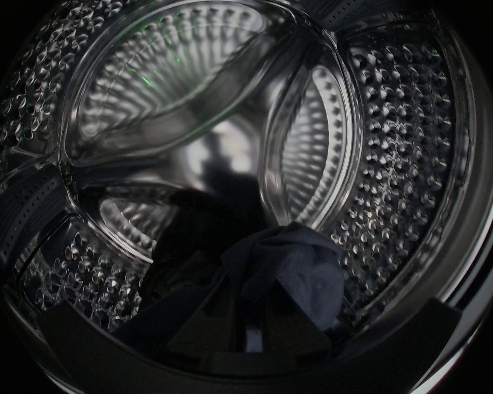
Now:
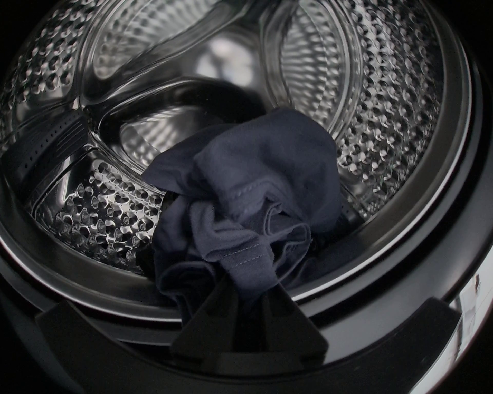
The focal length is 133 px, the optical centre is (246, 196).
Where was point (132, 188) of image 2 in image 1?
[110, 265]
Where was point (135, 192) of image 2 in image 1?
[112, 269]
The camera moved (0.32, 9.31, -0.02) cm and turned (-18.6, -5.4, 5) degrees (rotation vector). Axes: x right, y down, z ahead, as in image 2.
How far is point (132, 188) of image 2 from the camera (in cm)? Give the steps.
Match in image 1: (110, 265)
Lens distortion: too large to triangulate
Depth: about 19.7 cm
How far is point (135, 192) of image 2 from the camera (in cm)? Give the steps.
Match in image 1: (112, 269)
Lens distortion: too large to triangulate
Depth: about 20.0 cm
